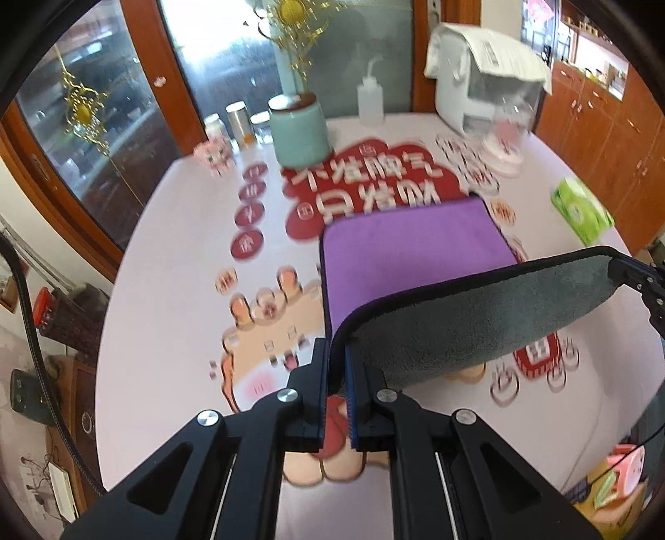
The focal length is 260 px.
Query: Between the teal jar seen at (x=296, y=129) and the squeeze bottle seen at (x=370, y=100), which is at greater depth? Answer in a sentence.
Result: As for the teal jar seen at (x=296, y=129) and the squeeze bottle seen at (x=370, y=100), the farther away is the squeeze bottle.
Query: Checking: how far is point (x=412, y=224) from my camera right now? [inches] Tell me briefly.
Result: Measured from the camera, point (x=412, y=224) is 14.3 inches away.
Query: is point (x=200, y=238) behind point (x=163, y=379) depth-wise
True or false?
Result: True.
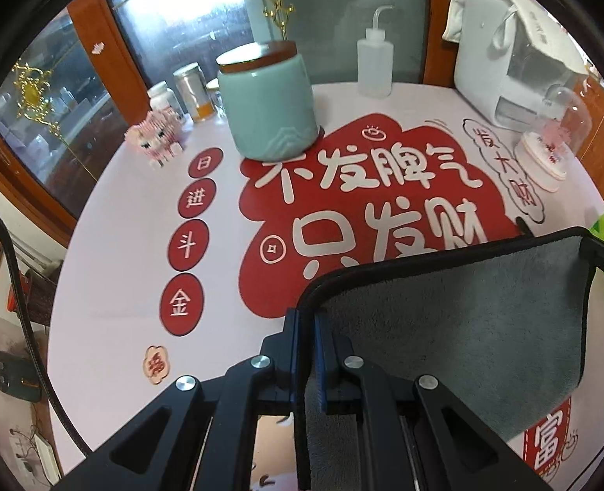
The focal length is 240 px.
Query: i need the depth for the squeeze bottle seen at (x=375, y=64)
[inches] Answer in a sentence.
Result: Seen from the camera, the squeeze bottle seen at (x=375, y=64) lies at a depth of 11.8 inches.
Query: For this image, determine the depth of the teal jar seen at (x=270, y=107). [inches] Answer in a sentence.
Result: From the viewpoint of this photo, the teal jar seen at (x=270, y=107) is 8.6 inches away.
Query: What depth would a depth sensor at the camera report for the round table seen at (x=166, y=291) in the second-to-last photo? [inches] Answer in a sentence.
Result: The distance between the lens and the round table seen at (x=166, y=291) in the second-to-last photo is 14.0 inches.
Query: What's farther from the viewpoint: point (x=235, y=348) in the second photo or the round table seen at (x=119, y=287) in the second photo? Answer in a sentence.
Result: As for point (x=235, y=348) in the second photo and the round table seen at (x=119, y=287) in the second photo, the farther away is the round table seen at (x=119, y=287) in the second photo.
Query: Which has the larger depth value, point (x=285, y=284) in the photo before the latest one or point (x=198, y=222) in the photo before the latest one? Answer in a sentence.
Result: Out of point (x=285, y=284) in the photo before the latest one and point (x=198, y=222) in the photo before the latest one, the one further from the camera is point (x=198, y=222) in the photo before the latest one.
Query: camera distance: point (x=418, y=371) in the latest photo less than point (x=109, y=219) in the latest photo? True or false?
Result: True.
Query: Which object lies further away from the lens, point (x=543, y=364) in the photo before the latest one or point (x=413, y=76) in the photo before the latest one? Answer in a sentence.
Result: Comparing point (x=413, y=76) in the photo before the latest one and point (x=543, y=364) in the photo before the latest one, the more distant object is point (x=413, y=76) in the photo before the latest one.
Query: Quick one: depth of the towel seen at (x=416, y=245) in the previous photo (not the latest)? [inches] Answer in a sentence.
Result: The range from the camera to the towel seen at (x=416, y=245) in the previous photo (not the latest) is 13.5 inches.
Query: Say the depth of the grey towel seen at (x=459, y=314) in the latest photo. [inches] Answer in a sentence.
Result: Measured from the camera, the grey towel seen at (x=459, y=314) in the latest photo is 6.4 inches away.
